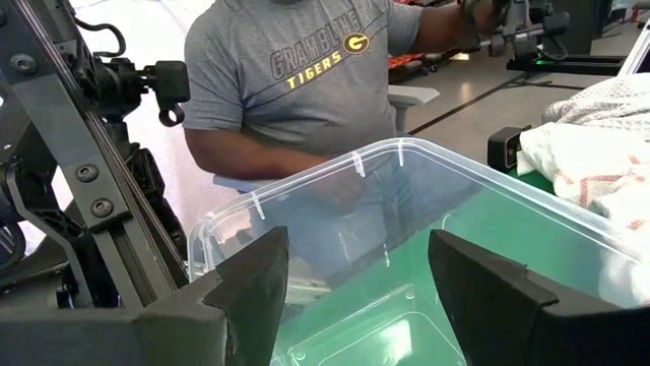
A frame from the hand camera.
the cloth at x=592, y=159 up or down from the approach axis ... Down.
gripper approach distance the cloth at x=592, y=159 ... 22.2cm.
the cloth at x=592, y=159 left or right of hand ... Right.
